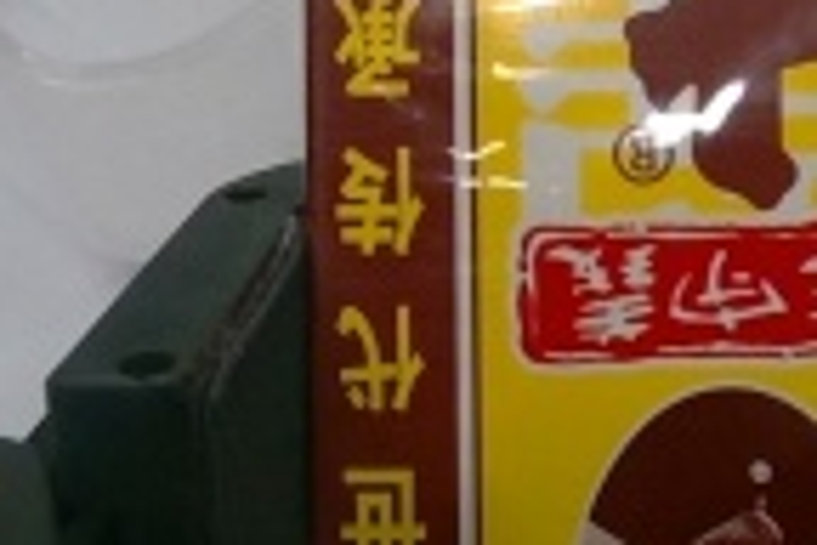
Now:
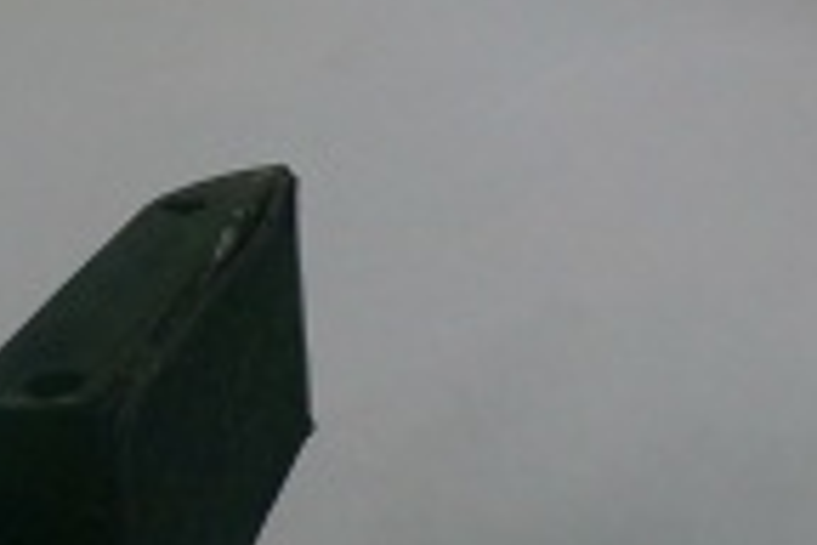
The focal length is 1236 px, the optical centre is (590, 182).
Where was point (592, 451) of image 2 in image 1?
out of view
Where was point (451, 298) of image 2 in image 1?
out of view
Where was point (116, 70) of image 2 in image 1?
out of view
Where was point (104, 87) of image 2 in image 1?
out of view
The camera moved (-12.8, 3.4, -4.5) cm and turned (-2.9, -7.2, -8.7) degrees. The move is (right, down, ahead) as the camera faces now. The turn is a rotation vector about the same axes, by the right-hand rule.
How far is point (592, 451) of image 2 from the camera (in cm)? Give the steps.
Match in image 1: out of view, so can't triangulate
Estimated depth ≈ 18.4 cm
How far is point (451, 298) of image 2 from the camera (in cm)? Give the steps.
Match in image 1: out of view, so can't triangulate
Estimated depth ≈ 20.1 cm
